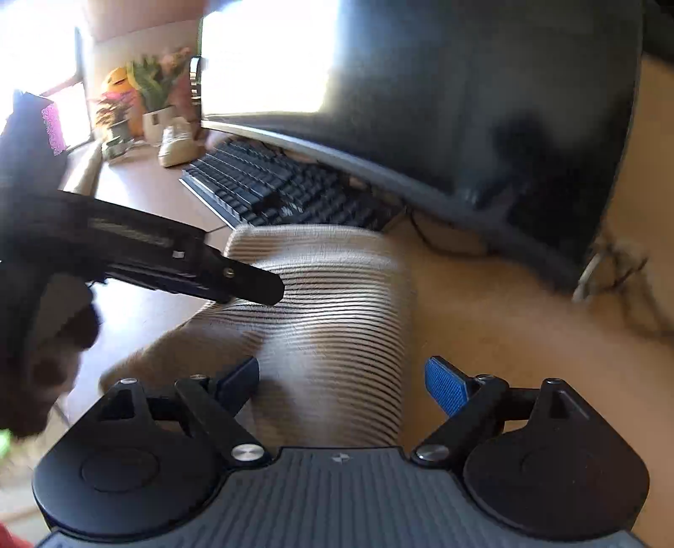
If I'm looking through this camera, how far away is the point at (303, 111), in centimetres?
Roughly 34.8 centimetres
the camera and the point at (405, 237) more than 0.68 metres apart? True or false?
False
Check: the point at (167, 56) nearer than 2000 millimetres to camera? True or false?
True
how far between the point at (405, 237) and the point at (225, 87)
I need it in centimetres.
Roughly 44.7 centimetres
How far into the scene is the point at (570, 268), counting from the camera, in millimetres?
Roughly 171 millimetres
